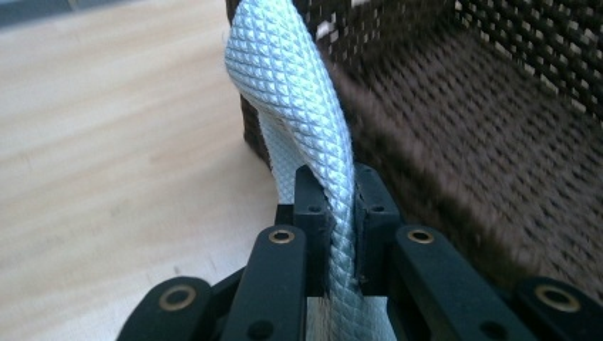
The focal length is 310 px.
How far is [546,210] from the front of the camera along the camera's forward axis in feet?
0.710

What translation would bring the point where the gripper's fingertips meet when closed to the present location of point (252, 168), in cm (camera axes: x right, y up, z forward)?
(-4.5, 0.9, 10.8)

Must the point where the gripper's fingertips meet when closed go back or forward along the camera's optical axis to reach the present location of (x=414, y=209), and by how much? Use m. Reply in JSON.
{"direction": "forward", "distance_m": 0.042}

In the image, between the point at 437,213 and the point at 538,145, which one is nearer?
the point at 437,213

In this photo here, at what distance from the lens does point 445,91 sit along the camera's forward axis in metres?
0.264

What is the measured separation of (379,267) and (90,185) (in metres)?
0.205

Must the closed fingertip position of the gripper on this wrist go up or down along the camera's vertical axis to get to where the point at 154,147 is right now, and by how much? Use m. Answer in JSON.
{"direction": "up", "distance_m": 0.025}

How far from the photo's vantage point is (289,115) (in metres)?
0.089

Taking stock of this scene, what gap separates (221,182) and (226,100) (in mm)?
74

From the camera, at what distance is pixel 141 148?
0.725ft

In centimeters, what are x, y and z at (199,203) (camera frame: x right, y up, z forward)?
(-6.8, -2.2, 20.5)

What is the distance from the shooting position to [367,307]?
0.086 meters

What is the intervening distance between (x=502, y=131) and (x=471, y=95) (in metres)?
0.040

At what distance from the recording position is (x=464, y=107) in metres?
0.258

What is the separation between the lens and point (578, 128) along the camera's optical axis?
0.849ft

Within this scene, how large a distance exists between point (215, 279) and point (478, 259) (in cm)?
14.0

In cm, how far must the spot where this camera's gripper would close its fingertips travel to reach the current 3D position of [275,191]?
10.5

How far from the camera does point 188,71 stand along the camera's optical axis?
259mm

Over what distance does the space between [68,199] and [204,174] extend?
8.6cm

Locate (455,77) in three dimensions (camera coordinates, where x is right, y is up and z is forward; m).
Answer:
(0.137, 0.083, 0.274)

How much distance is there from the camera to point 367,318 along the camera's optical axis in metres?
0.086

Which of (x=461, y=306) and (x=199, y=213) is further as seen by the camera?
(x=199, y=213)

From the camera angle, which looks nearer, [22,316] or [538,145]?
[22,316]

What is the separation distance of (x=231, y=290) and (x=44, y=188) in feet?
0.666

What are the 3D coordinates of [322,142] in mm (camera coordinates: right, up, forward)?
(6, 8, 88)

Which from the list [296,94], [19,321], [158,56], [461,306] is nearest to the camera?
[461,306]

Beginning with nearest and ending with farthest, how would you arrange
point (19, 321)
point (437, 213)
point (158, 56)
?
point (437, 213)
point (19, 321)
point (158, 56)
